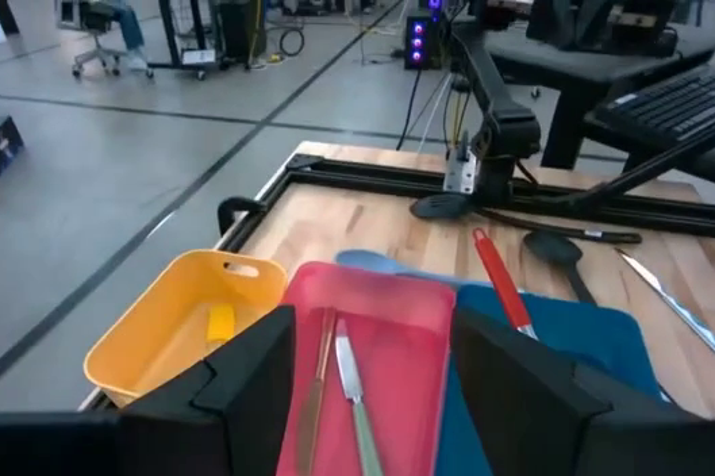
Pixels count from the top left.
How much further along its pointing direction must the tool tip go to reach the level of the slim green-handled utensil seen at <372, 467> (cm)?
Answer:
20.8 centimetres
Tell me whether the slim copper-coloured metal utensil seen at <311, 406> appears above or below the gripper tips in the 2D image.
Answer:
below
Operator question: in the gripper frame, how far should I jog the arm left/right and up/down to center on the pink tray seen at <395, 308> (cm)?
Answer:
right: 6.3 centimetres, down: 20.1 centimetres
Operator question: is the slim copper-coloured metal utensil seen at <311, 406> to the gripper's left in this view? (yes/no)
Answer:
yes
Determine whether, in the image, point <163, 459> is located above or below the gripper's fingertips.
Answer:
below
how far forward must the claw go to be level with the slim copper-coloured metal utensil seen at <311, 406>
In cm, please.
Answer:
27.2 centimetres
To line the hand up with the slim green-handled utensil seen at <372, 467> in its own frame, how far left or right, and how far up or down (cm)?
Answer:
right: 2.3 centimetres, down: 26.8 centimetres
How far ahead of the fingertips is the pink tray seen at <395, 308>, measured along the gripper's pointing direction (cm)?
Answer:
38.6 centimetres
